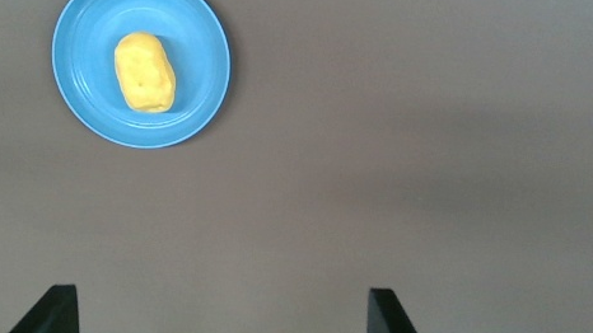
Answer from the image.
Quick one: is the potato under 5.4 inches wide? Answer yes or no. Yes
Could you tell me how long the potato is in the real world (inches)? 3.5 inches or so.
